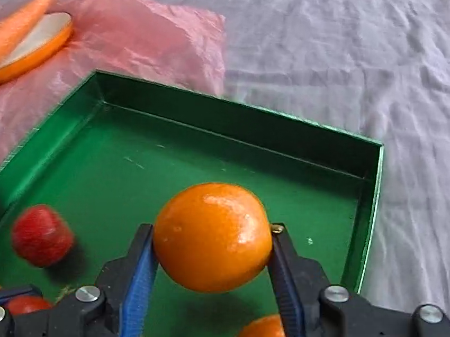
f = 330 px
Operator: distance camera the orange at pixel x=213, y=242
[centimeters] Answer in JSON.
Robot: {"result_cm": 9.8}
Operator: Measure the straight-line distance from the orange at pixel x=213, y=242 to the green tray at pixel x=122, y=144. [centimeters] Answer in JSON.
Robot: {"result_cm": 15.3}
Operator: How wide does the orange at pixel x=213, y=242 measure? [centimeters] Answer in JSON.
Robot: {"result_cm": 3.9}
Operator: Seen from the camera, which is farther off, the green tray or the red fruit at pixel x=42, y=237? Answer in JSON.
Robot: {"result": "green tray"}
